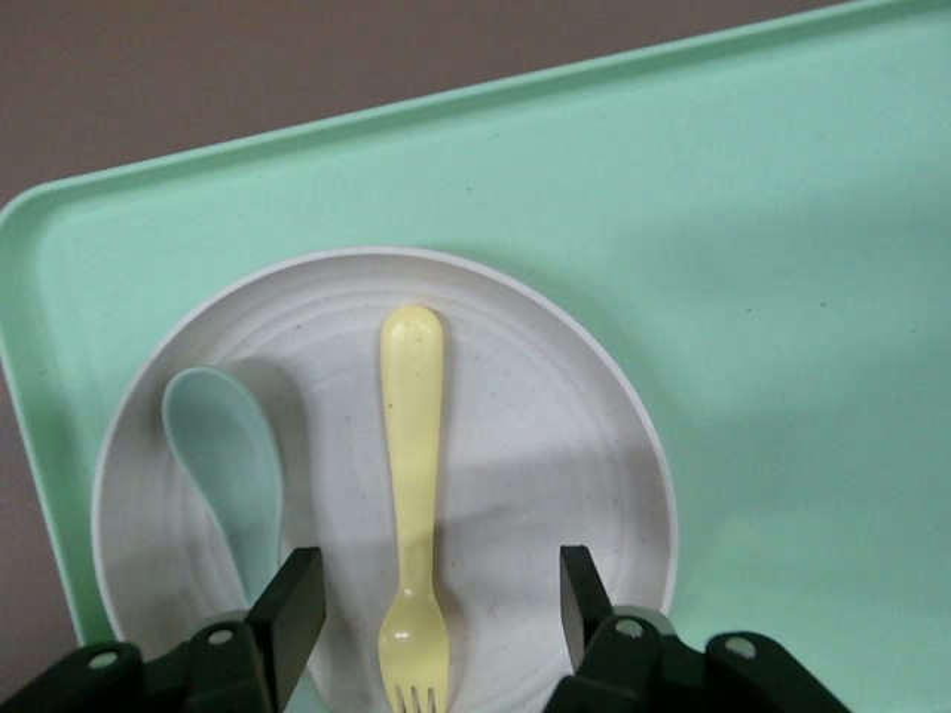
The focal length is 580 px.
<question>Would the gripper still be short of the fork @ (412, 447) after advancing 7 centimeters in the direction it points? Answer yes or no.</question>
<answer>No.</answer>
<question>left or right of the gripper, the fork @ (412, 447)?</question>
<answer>left</answer>
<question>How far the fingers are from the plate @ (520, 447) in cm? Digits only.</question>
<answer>5.9</answer>
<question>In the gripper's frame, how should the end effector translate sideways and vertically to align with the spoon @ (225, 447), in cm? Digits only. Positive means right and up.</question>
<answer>-7.7, 2.5</answer>
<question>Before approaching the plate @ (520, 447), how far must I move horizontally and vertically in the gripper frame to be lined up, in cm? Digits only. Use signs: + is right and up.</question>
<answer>2.6, 2.2</answer>
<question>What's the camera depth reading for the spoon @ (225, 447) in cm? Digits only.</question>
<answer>19.9</answer>
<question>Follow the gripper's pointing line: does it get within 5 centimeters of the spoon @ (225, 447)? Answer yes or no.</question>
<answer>No.</answer>
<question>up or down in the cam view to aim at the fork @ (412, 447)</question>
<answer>up</answer>
